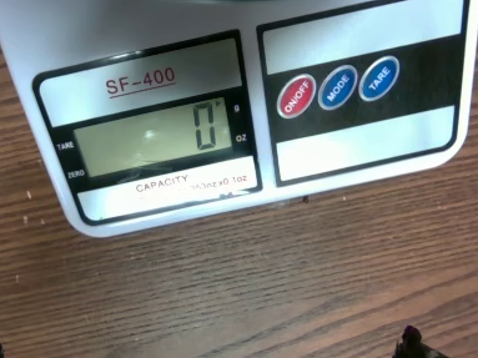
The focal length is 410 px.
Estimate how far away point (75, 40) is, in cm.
12.5
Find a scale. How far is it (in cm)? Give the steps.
Pixel: (214, 105)
Endpoints: (26, 114), (468, 114)
Span in the image = 468 - 26 = 442 px
Physical span: about 15.4 cm
Depth = focal length * physical span / span in the image = 410 * 15.4 / 442 = 14.3 cm
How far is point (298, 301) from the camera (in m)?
0.186
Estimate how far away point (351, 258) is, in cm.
18.1
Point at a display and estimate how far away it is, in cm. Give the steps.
Pixel: (145, 140)
Endpoints: (81, 154), (227, 121)
Span in the image = sqrt((227 - 81)^2 + (154 - 121)^2) = 150 px
Physical span: about 5.2 cm
Depth = focal length * physical span / span in the image = 410 * 5.2 / 150 = 14.2 cm
